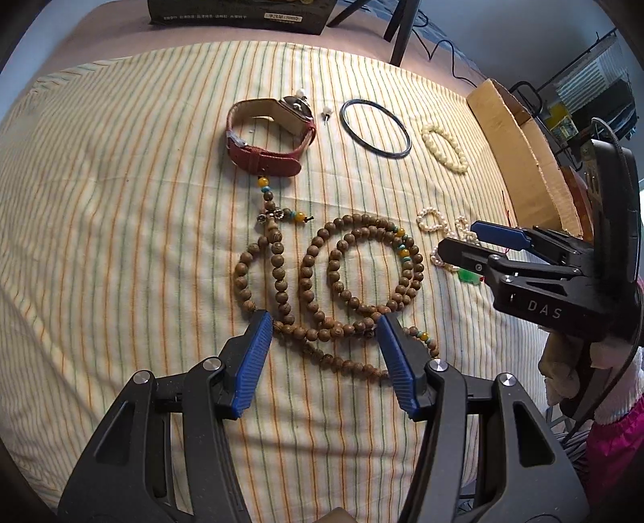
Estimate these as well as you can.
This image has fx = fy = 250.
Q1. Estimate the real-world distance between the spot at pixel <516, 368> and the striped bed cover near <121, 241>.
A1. About 35.3 cm

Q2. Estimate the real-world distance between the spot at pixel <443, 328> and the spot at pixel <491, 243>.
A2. About 9.3 cm

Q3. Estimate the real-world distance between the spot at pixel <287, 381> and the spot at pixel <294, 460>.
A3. About 5.3 cm

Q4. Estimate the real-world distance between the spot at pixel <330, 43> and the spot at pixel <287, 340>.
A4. About 33.1 cm

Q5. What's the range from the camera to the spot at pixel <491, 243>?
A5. About 18.5 cm

